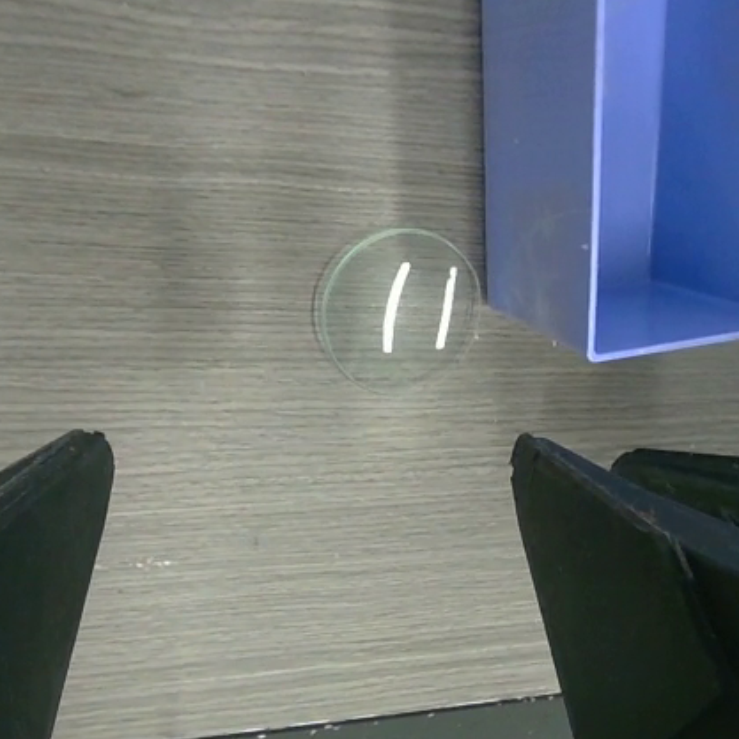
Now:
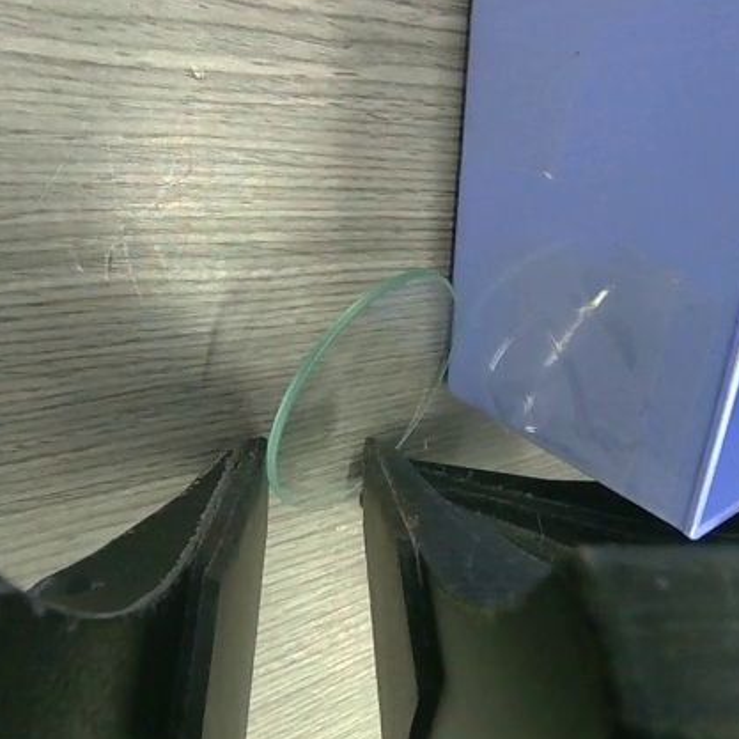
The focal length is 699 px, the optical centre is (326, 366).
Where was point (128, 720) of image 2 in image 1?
on the gripper
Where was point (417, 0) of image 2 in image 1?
[445, 29]
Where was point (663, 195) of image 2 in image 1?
[562, 118]
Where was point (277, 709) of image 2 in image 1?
[359, 516]
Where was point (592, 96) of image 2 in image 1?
[533, 68]
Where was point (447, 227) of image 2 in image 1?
[478, 173]
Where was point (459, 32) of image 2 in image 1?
[476, 47]
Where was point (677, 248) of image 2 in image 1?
[570, 148]
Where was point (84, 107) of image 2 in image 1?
[245, 91]
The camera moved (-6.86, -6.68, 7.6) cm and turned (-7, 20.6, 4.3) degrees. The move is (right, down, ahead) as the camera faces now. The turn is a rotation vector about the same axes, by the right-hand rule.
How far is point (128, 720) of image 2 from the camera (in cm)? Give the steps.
In image 1: it moves with the camera, so can't triangulate
Depth by eye ≈ 5.6 cm
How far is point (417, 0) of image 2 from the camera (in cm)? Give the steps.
In image 1: (445, 29)
Lens distortion: small
Without the rotation = (445, 29) rotated by (7, -20.6, -4.3) degrees = (159, -87)
Disparity in x = 159 - 417 = -258 px
Pixels from centre = 159 - 326 = -167 px
Depth = (focal length * move right - pixels from centre * move ahead) / disparity = (699 * (-6.86) - (-167) * 7.6) / (-258) = (-4795.14 - (-1269.2)) / (-258) = -3525.94 / (-258) = 13.7 cm
